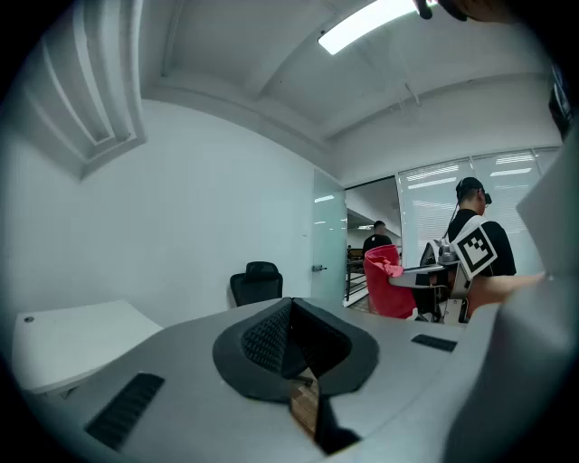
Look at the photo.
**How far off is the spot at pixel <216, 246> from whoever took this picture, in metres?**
Around 1.087 m.

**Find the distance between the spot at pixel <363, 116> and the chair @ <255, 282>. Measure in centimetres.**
Around 300.4 cm.

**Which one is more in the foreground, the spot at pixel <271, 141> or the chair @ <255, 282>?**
The chair @ <255, 282>.

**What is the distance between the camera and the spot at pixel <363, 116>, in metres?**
Around 1.796 m.

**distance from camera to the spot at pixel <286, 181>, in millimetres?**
Around 1637 mm.

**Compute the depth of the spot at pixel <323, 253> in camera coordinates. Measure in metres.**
Around 1.886 m.

